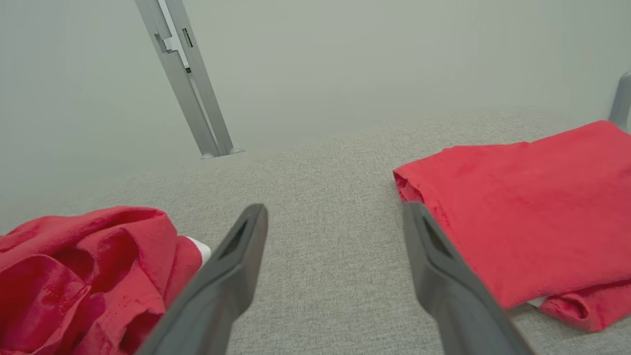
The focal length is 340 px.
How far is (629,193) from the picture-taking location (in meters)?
0.232

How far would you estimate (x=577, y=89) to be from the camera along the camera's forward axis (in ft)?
2.601

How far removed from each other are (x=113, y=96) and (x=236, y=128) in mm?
260

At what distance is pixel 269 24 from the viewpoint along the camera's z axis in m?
0.670

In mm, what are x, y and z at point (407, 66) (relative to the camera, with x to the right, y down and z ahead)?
(197, -237, 732)

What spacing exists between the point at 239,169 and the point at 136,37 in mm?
444

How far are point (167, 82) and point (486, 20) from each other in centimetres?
67.1

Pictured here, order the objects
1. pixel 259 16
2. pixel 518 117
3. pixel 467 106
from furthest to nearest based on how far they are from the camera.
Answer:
pixel 467 106 > pixel 259 16 > pixel 518 117

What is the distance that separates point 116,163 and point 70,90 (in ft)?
0.592

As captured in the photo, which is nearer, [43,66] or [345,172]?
[345,172]

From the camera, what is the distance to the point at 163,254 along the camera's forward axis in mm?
228

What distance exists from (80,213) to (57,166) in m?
0.531

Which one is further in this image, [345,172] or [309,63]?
[309,63]

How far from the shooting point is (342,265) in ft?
0.820

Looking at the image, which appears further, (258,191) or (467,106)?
(467,106)

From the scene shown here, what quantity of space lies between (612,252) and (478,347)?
0.663ft

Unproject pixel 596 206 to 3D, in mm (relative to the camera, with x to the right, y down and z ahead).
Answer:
(194, 20, 227)

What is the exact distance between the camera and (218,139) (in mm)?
787

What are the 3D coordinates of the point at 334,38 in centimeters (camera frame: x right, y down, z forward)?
(3.8, -28.0, 69.2)

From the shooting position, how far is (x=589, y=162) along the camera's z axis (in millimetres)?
266

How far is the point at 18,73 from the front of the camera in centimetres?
68.1

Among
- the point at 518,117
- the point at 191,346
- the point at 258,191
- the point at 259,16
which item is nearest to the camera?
the point at 191,346

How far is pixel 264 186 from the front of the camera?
0.363 meters
